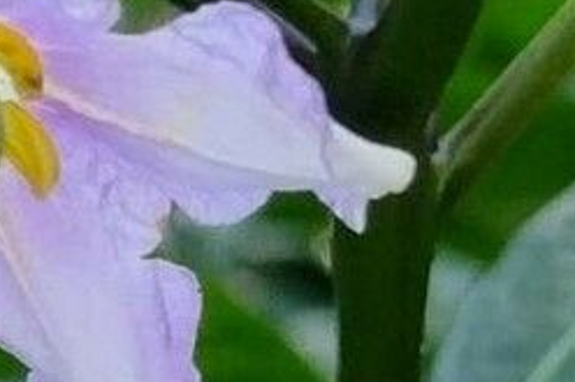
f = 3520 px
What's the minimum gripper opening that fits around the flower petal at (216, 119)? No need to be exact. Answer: 1 centimeter
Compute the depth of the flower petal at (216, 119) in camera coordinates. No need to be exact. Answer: 15 centimeters
